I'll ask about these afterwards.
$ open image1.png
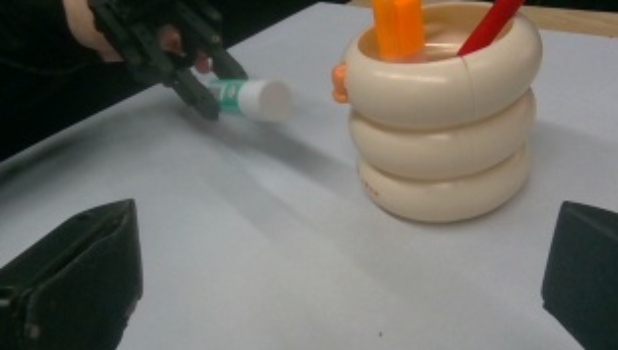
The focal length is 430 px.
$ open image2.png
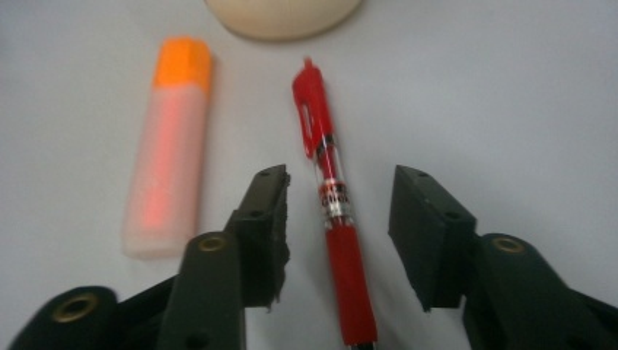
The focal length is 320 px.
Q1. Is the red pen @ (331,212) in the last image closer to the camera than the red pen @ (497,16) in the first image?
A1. Yes.

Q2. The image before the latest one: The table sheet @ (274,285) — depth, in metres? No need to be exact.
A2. 0.25m.

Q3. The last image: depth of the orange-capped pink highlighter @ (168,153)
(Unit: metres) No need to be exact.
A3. 0.13m.

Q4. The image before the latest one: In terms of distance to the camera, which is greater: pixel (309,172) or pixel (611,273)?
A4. Pixel (309,172).

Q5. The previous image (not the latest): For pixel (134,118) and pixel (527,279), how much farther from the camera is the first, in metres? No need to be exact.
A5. 0.27m.

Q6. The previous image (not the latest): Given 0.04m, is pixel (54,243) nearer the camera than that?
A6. No.

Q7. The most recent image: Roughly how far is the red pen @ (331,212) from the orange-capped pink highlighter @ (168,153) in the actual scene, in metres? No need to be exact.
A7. 0.07m.

